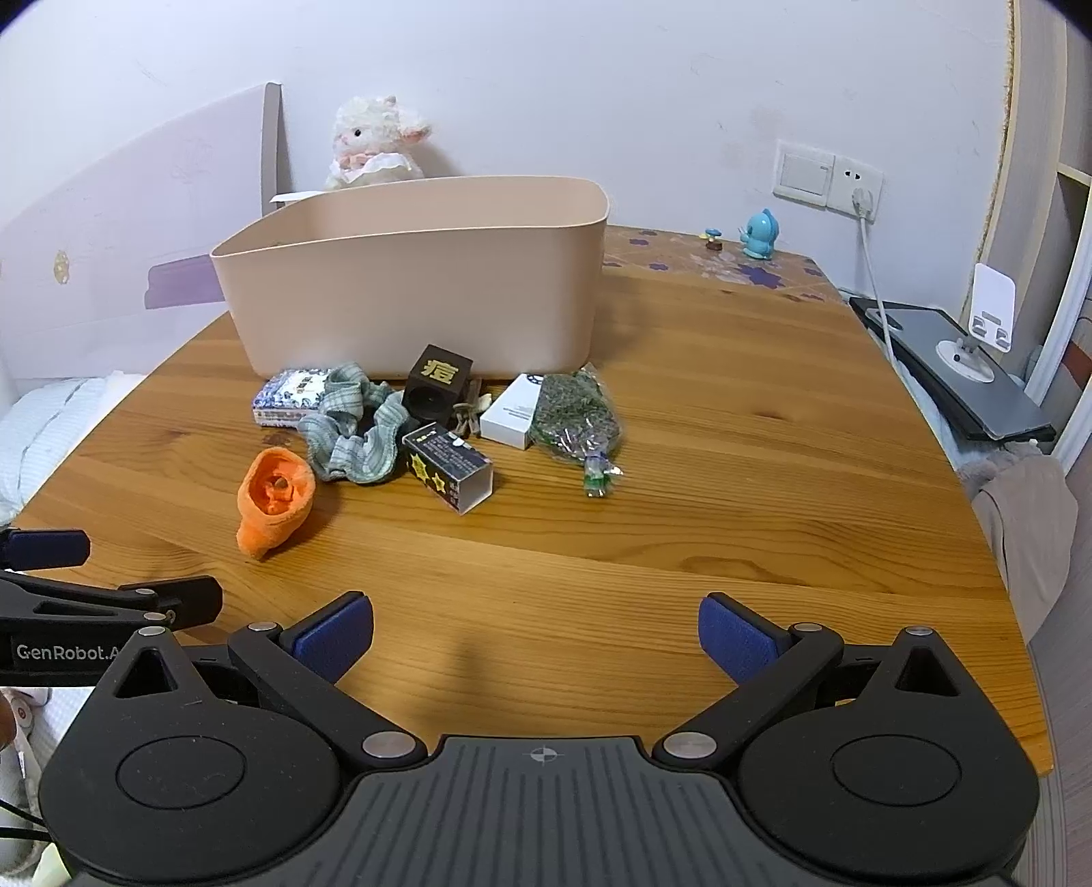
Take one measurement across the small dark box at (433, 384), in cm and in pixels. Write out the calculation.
Actual size ≈ 3.6 cm
Edges: (408, 375), (463, 396)
Size in pixels = √((463 − 408)² + (396 − 375)²) = 59 px
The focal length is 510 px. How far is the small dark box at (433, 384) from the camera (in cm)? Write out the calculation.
Distance from the camera = focal length × actual size / size in pixels = 510 × 3.6 / 59 = 31.1 cm
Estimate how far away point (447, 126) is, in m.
0.623
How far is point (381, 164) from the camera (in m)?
0.566
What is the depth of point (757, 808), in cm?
4.4
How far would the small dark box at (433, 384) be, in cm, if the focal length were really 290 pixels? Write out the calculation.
Distance from the camera = focal length × actual size / size in pixels = 290 × 3.6 / 59 = 17.7 cm
